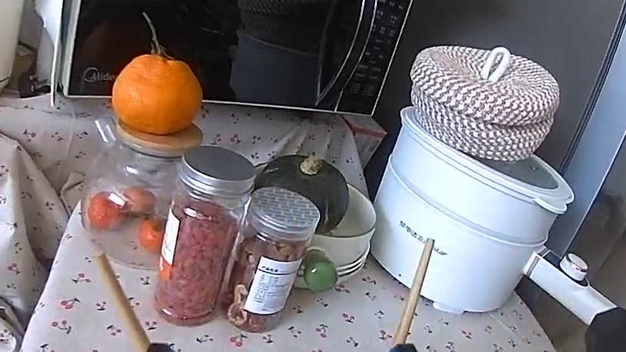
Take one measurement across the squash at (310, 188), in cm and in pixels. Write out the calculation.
True span: about 9.5 cm
Opposite edges: (271, 161), (345, 213)
Span in the image = sqrt((345 - 271)^2 + (213 - 161)^2) = 90 px
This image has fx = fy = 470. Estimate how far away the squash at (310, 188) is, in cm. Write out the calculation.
Distance = focal length * true span / span in the image = 470 * 9.5 / 90 = 49.6 cm
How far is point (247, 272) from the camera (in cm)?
39.4
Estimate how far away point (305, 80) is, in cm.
60.6
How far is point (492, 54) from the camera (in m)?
0.459
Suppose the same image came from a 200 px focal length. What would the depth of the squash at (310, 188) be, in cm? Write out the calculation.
Distance = focal length * true span / span in the image = 200 * 9.5 / 90 = 21.1 cm
